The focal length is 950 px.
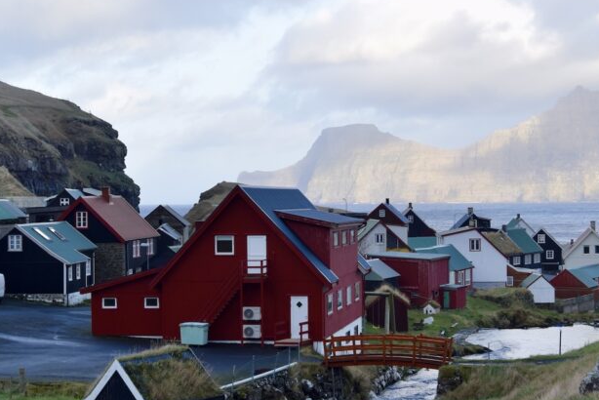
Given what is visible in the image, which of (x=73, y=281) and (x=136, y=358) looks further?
(x=73, y=281)

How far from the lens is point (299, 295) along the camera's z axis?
4767 cm

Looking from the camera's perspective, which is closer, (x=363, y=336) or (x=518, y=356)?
(x=363, y=336)

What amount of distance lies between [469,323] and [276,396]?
4142cm

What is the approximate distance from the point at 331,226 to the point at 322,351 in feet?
21.2

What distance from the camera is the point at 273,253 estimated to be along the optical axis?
4798 centimetres

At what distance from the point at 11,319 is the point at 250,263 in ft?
52.4

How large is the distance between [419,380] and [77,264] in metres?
28.0

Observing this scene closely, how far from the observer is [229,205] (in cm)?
4865

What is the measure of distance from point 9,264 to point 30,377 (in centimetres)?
3045

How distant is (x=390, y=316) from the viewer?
6537 cm

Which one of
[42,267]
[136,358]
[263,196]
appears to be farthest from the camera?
[42,267]

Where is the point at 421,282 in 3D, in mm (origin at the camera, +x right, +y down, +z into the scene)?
(10225, 6893, 78569)

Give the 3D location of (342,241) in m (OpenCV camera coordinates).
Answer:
(2.39, 2.28, 51.97)

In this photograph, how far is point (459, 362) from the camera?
43.0 metres

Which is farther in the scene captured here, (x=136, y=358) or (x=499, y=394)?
(x=499, y=394)

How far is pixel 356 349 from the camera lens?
4319 centimetres

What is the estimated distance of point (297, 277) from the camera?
4775 cm

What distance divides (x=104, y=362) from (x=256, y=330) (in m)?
9.07

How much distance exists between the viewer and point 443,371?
135 ft

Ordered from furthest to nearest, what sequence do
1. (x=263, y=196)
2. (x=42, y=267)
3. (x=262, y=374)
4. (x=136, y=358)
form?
(x=42, y=267), (x=263, y=196), (x=262, y=374), (x=136, y=358)

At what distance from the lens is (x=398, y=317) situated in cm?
6694

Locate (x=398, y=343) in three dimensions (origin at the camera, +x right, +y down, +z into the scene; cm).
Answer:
(473, 688, 4501)
